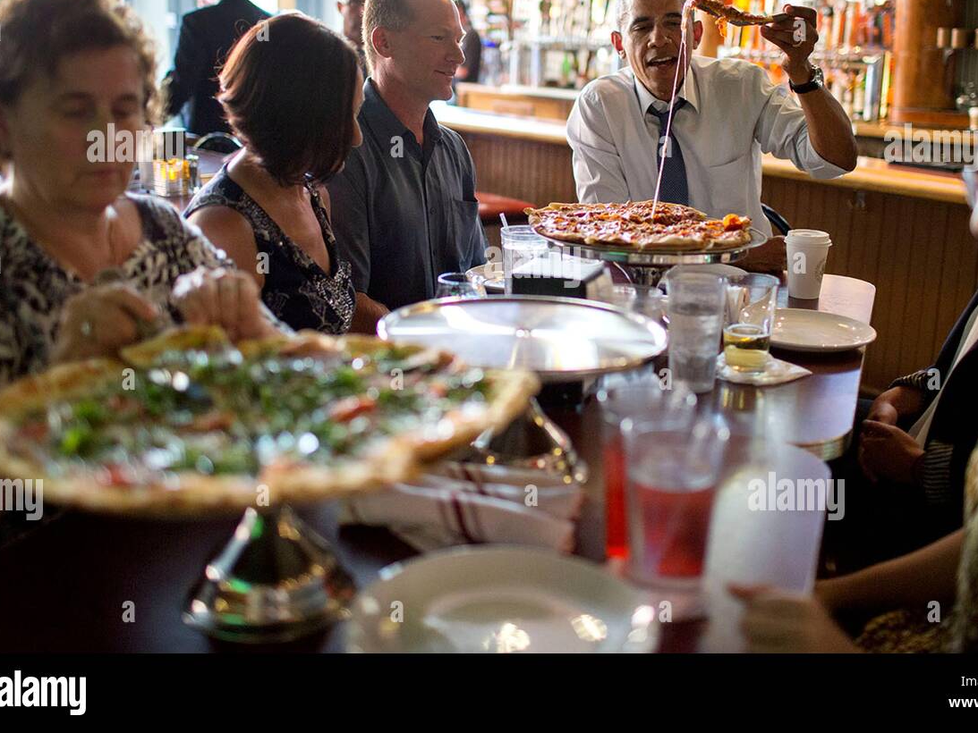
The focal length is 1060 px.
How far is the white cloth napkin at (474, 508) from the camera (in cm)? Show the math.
Opposite edges: (335, 512), (576, 512)
Actual size ≈ 29.4 cm
Size in pixels = 576 − 335 = 241 px
Distance from the camera = focal length × actual size / size in pixels = 1060 × 29.4 / 241 = 129.3 cm
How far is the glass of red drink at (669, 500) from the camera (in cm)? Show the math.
Opposite edges: (680, 416), (680, 586)
Actual size ≈ 17.7 cm
Size in pixels = 586 − 416 = 170 px
Distance from the camera = focal length × actual size / size in pixels = 1060 × 17.7 / 170 = 110.4 cm
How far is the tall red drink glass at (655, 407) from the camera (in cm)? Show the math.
Opposite edges: (685, 386), (605, 559)
Actual size ≈ 21.8 cm
Size in pixels = √((685 − 605)² + (559 − 386)²) = 191 px
Distance from the camera = focal length × actual size / size in pixels = 1060 × 21.8 / 191 = 121.0 cm
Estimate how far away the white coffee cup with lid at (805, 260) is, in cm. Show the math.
Opposite edges: (807, 229), (807, 300)
Actual size ≈ 17.6 cm
Size in pixels = 300 − 229 = 71 px
Distance from the camera = focal length × actual size / size in pixels = 1060 × 17.6 / 71 = 262.8 cm
